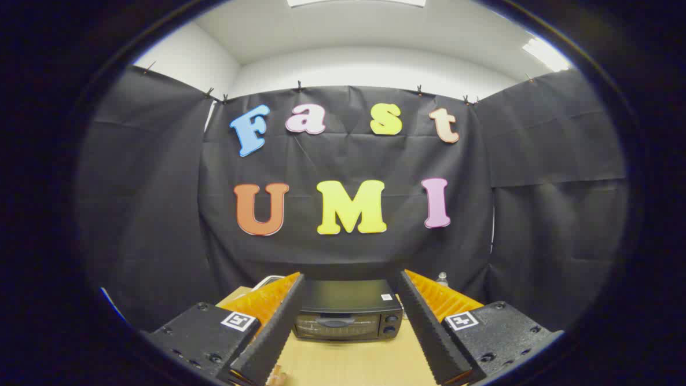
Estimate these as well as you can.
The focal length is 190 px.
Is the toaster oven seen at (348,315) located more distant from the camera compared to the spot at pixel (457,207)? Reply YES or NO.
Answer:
NO
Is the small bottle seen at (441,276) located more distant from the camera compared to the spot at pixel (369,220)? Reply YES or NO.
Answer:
NO
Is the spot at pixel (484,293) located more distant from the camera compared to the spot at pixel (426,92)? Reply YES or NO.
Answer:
NO
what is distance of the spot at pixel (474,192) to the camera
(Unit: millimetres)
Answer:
around 874 millimeters
